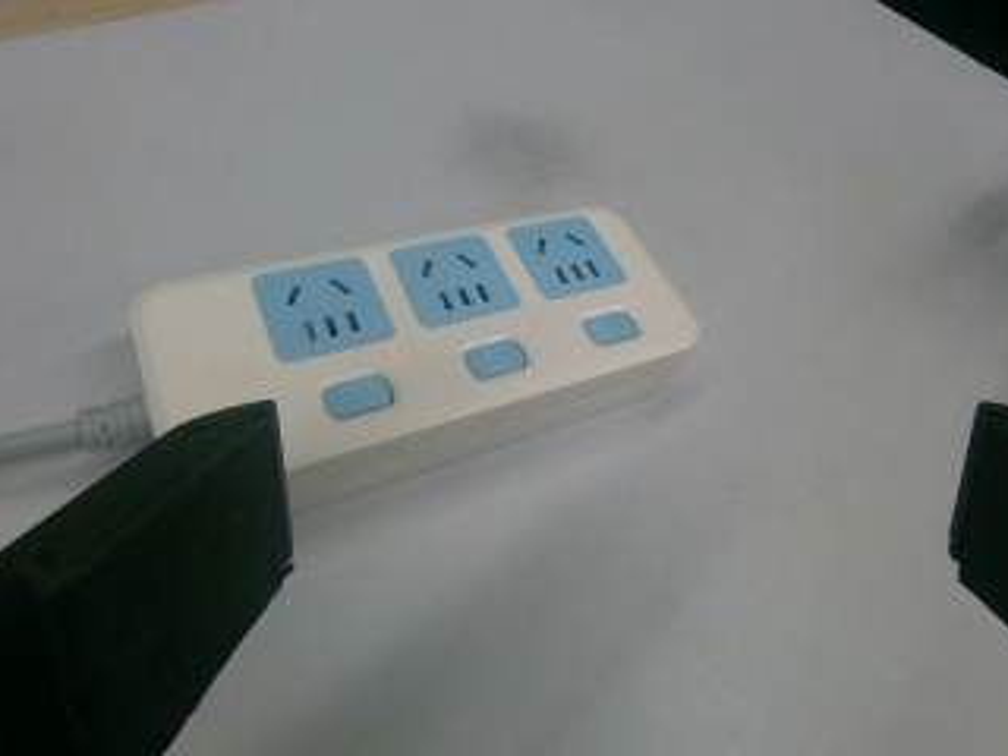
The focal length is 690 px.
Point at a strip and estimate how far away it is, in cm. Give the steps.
Location: (429, 335)
Edges: (270, 266), (313, 504)
Size in pixels = √((313 - 270)² + (504 - 266)²) = 242 px
Physical size ≈ 7.4 cm
Distance = focal length × physical size / size in pixels = 690 × 7.4 / 242 = 21.1 cm
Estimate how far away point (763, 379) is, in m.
0.27
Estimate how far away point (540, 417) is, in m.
0.22
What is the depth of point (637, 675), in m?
0.19
